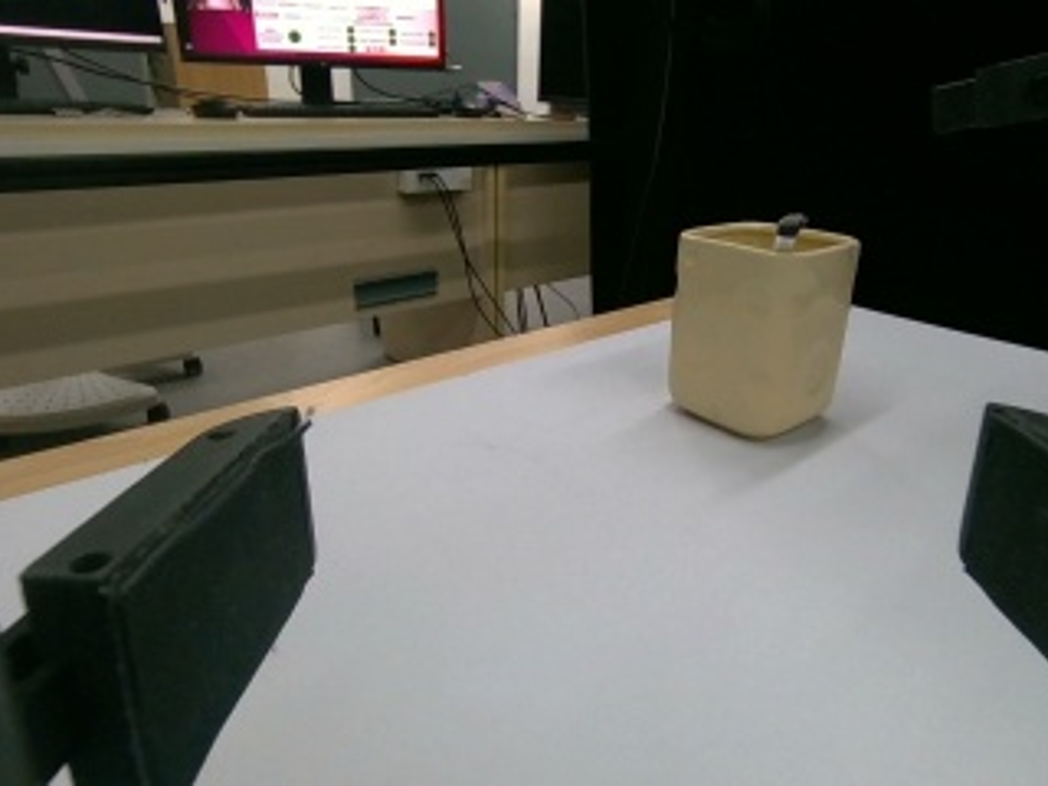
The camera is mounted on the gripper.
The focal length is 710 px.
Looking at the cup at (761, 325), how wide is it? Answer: 10.0 cm
